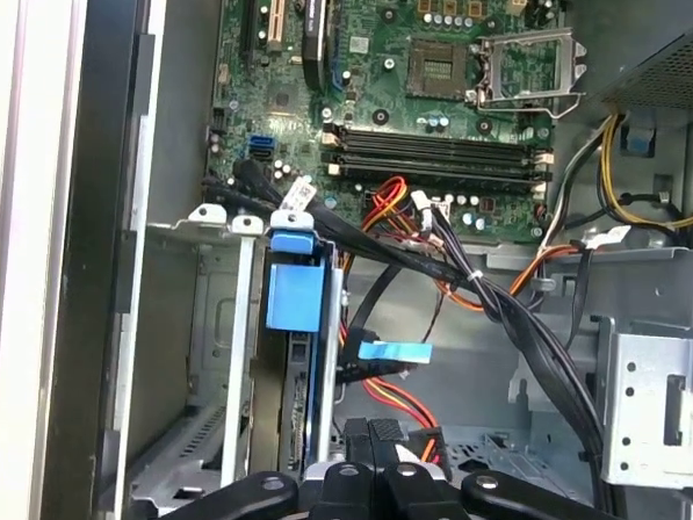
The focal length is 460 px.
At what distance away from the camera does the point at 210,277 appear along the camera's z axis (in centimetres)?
33.7

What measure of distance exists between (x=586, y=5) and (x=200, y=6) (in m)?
0.255

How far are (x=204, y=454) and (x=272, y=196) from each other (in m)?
0.141

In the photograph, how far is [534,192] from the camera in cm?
31.8

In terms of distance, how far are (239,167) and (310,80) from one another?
7.2 cm

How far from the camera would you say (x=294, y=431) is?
0.621 feet

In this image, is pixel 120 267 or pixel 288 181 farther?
pixel 288 181

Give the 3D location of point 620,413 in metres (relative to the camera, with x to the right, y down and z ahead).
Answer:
(0.110, 0.062, 0.185)

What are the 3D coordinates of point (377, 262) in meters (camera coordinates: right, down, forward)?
(0.023, 0.002, 0.343)

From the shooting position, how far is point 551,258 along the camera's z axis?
1.011ft

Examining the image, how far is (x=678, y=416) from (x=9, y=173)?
0.436 metres

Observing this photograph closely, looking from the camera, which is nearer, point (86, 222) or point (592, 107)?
point (86, 222)

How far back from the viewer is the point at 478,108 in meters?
0.327

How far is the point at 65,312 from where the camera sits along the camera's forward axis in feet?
0.545

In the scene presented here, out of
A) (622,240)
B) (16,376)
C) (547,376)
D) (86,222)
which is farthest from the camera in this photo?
(16,376)

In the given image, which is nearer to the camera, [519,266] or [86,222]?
[86,222]

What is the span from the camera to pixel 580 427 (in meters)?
0.215

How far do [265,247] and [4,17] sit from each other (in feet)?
1.050

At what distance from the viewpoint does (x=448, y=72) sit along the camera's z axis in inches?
13.08

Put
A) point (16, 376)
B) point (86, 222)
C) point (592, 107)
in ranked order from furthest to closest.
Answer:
point (16, 376), point (592, 107), point (86, 222)

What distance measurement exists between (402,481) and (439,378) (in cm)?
24.5

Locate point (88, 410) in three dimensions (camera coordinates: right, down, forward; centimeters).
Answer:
(-9.5, 5.5, 16.6)

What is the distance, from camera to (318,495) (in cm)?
10.5
